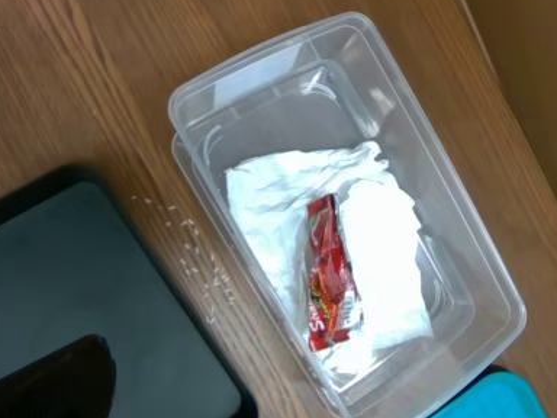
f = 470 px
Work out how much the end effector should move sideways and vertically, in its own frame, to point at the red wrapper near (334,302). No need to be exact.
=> 1 centimeter to the left, 19 centimeters down
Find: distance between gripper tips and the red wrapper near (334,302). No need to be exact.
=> 32 centimeters
